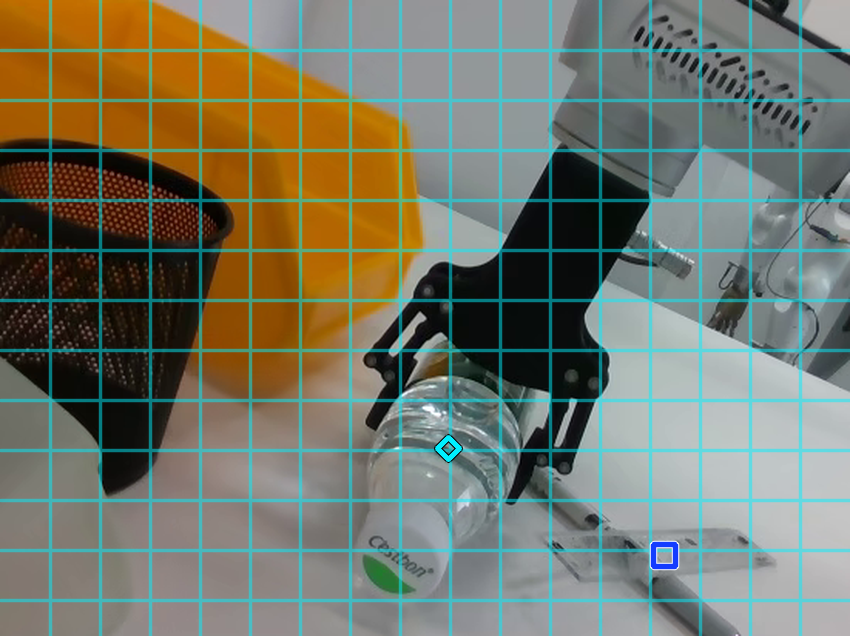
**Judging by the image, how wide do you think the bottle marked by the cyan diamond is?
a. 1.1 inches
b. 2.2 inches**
b. 2.2 inches

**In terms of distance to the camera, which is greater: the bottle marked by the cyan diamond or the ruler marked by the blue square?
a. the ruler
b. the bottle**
a. the ruler

